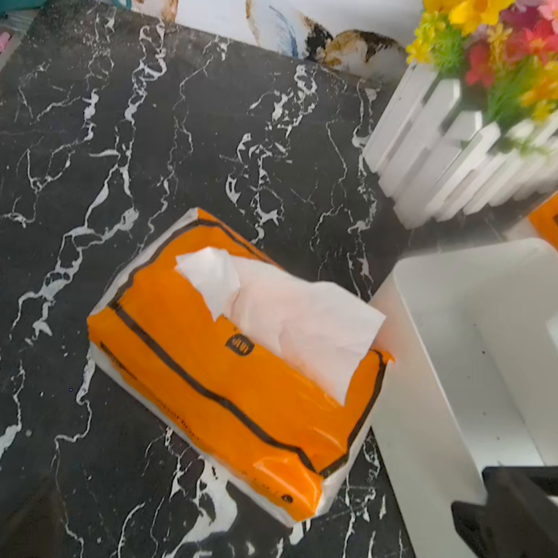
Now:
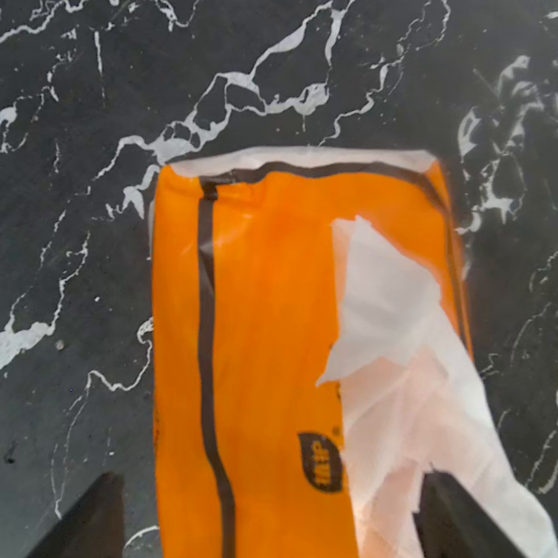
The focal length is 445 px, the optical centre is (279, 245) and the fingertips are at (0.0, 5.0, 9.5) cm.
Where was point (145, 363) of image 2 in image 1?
[89, 414]
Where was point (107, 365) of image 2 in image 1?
[64, 428]
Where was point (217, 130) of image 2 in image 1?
[78, 264]
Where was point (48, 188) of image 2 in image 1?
out of view
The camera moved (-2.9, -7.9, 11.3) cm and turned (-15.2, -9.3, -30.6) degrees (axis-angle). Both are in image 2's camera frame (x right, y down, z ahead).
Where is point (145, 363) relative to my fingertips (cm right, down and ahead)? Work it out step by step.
Same point in image 1: (89, 414)
Lens distortion: small
Without the rotation = (89, 414) rotated by (15.2, 9.3, 30.6) degrees = (148, 198)
Parallax in y = 198 − 363 = -165 px
Pixels from centre = 198 − 245 = -47 px
Depth = (focal length × move down − pixels from centre × move ahead) ÷ parallax = (445 × (-7.9) − (-47) × 11.3) ÷ (-165) = (-3515.5 − (-531.1)) ÷ (-165) = -2984.4 ÷ (-165) = 18.1 cm
Right of the camera ≈ -5.4 cm
Down from the camera ≈ 4.5 cm
Offset = (right, down, depth) − fingertips = (-5.4, 4.5, 18.1) − (0.0, 5.0, 9.5) = (-5.4, -0.5, 8.6) cm
Between the fingers? no
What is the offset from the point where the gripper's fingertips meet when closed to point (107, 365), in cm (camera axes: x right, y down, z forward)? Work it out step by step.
Same point in image 1: (64, 428)
Lens distortion: small
Without the rotation = (64, 428) rotated by (15.2, 9.3, 30.6) degrees = (124, 198)
Parallax in y = 198 − 365 = -167 px
Pixels from centre = 198 − 245 = -47 px
Depth = (focal length × move down − pixels from centre × move ahead) ÷ parallax = (445 × (-7.9) − (-47) × 11.3) ÷ (-167) = (-3515.5 − (-531.1)) ÷ (-167) = -2984.4 ÷ (-167) = 17.9 cm
Right of the camera ≈ -6.9 cm
Down from the camera ≈ 4.5 cm
Offset = (right, down, depth) − fingertips = (-6.9, 4.5, 17.9) − (0.0, 5.0, 9.5) = (-6.9, -0.5, 8.4) cm
Between the fingers? no
